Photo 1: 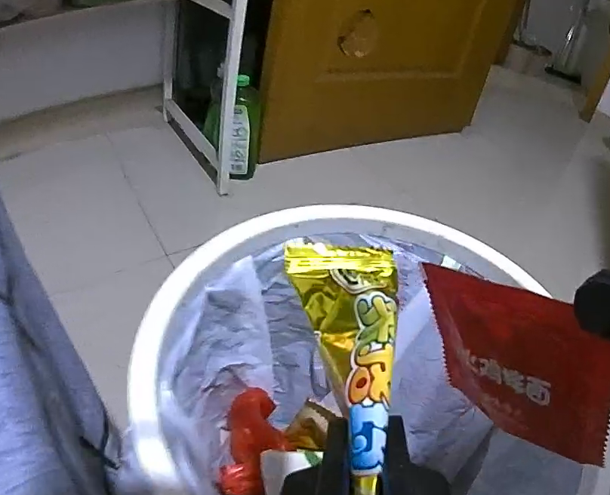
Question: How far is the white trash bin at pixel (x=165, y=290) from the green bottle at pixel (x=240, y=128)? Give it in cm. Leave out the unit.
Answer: 77.4

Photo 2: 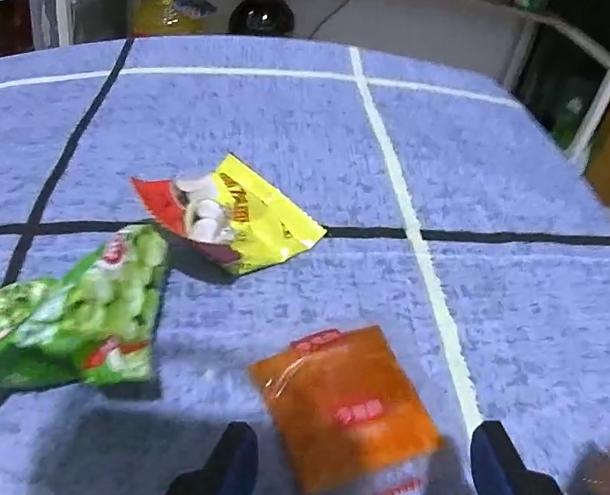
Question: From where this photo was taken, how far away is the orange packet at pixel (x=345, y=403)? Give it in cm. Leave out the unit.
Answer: 12.8

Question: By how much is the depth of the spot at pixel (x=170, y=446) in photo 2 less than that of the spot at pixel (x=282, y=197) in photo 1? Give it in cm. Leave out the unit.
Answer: 89.0

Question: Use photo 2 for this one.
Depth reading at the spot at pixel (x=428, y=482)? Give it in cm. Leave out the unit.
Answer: 11.8

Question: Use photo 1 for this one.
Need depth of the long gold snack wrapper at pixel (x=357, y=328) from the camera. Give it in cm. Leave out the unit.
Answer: 12.5

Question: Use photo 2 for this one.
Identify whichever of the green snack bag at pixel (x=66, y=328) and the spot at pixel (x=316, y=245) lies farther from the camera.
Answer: spot at pixel (x=316, y=245)

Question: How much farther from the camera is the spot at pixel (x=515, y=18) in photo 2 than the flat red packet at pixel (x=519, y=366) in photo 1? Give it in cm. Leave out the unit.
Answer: 88.9

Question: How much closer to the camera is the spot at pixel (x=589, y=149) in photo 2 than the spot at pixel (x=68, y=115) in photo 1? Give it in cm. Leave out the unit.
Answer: 23.4

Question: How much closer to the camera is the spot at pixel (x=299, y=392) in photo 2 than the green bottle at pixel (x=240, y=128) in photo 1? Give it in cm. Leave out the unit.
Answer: 80.8

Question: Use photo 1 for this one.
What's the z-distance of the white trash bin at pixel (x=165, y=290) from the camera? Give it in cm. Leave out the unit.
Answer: 21.7

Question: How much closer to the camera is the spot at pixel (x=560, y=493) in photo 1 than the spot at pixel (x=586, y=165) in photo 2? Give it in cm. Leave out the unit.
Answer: 70.4

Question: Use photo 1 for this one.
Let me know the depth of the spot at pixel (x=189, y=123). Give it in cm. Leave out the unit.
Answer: 109.6

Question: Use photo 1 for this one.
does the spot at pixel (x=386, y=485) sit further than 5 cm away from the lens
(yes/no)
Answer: Yes

